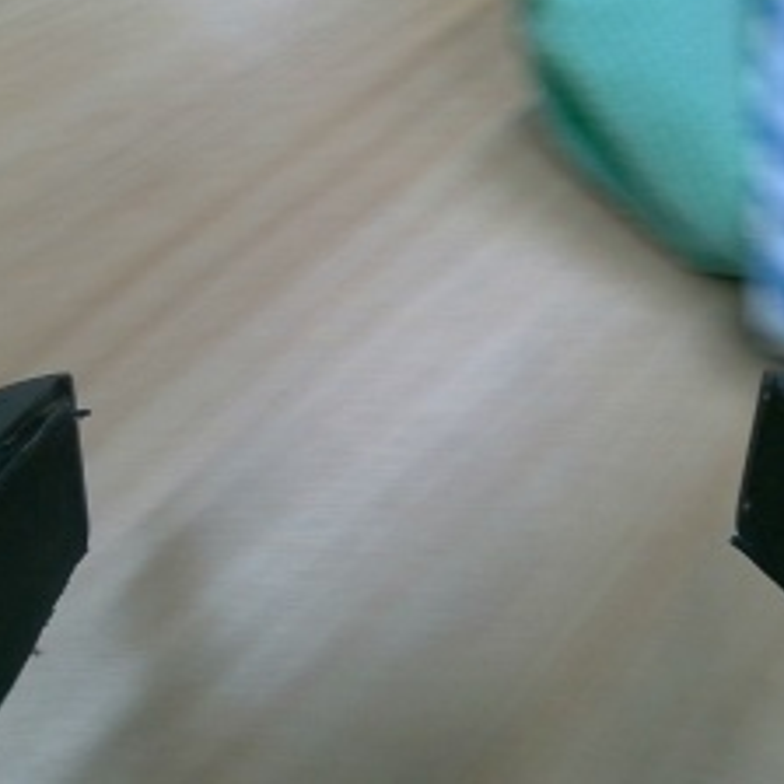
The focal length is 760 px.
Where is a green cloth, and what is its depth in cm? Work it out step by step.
Position in the image: (635, 12)
Opposite edges: (542, 101), (742, 110)
Size in the image = √((742 - 542)² + (110 - 101)²) = 200 px
True size ≈ 4.0 cm
Depth = focal length · true size / size in the image = 760 · 4.0 / 200 = 15.2 cm
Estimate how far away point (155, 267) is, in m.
0.147
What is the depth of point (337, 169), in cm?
15.6
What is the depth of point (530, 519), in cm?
12.8
